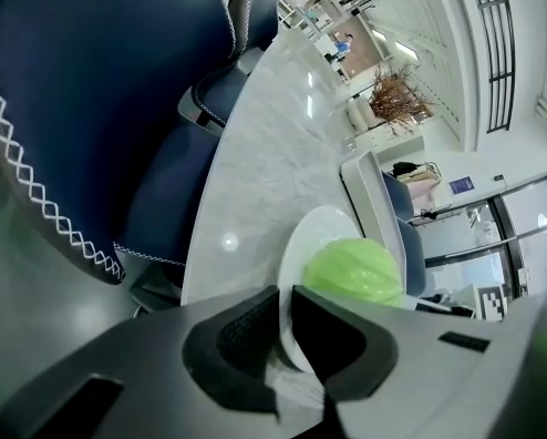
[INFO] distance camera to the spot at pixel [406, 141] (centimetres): 283.9
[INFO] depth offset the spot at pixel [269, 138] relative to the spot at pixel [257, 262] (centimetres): 3.6
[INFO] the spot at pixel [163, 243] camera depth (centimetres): 32.2
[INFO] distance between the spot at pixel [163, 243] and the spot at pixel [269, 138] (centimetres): 31.1
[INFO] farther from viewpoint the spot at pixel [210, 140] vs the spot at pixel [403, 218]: spot at pixel [403, 218]
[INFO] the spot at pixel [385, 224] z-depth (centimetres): 41.2
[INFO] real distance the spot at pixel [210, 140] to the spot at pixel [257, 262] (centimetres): 44.5
